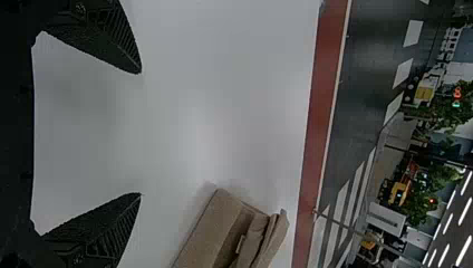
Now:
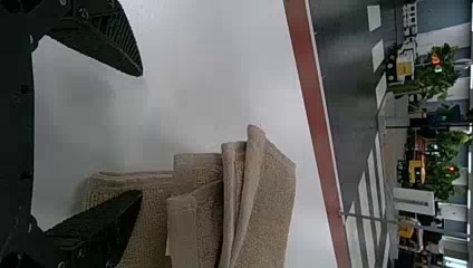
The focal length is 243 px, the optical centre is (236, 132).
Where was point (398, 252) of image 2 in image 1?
[355, 259]
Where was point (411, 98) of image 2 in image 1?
[419, 124]
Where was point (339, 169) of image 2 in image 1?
[326, 171]
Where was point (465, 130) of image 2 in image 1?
[459, 169]
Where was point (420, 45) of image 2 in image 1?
[448, 73]
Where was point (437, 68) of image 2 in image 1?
[455, 103]
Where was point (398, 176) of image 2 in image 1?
[380, 193]
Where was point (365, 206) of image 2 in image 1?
[339, 211]
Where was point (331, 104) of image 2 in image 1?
[340, 109]
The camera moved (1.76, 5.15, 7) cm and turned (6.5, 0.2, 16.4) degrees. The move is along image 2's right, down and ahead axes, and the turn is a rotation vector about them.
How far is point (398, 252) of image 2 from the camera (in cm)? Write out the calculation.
In image 1: (355, 259)
Lens distortion: small
Without the rotation = (355, 259) rotated by (-6.5, -0.2, -16.4) degrees = (398, 253)
Shift in y = 253 - 252 = 1 px, too small to triangulate
Depth by eye ≈ 678.4 cm
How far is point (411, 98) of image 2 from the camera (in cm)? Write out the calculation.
In image 1: (419, 124)
Lens distortion: small
Without the rotation = (419, 124) rotated by (-6.5, -0.2, -16.4) degrees = (410, 100)
Shift in y = 100 - 98 = 2 px, too small to triangulate
Depth by eye ≈ 799.2 cm
